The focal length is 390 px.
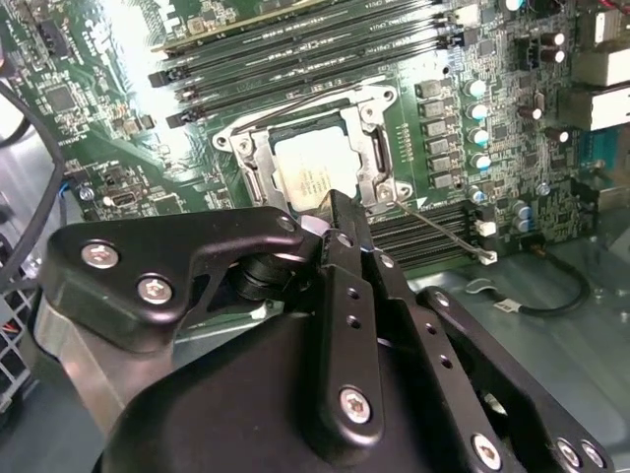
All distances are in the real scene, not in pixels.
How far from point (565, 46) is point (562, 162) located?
0.064 metres

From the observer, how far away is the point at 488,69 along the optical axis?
20.7cm

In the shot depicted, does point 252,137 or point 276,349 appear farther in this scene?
point 252,137

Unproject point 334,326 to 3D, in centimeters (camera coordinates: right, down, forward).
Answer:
(0.4, 1.9, 7.9)

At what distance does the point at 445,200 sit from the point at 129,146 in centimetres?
18.9

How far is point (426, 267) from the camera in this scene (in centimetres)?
25.9

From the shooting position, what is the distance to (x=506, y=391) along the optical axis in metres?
0.095

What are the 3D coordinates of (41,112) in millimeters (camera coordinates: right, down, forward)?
(-149, -67, 211)

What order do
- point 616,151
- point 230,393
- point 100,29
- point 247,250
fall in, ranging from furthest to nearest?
point 616,151, point 100,29, point 247,250, point 230,393

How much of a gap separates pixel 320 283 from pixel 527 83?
0.186 meters

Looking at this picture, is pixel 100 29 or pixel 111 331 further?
pixel 100 29

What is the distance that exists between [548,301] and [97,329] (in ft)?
0.745

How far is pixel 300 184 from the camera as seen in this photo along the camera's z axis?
8.82 inches

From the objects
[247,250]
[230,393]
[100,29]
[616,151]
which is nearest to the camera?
[230,393]

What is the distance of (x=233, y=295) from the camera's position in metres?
0.107

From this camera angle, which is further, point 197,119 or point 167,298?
point 197,119

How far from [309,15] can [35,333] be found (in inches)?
7.09

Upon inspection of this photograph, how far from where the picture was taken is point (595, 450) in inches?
3.26

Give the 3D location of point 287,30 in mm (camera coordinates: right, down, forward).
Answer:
(-13, -102, 193)

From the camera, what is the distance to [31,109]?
209 millimetres

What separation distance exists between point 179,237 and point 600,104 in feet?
0.683

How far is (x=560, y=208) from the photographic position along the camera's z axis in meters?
0.244

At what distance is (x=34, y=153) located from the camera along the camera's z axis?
0.234m
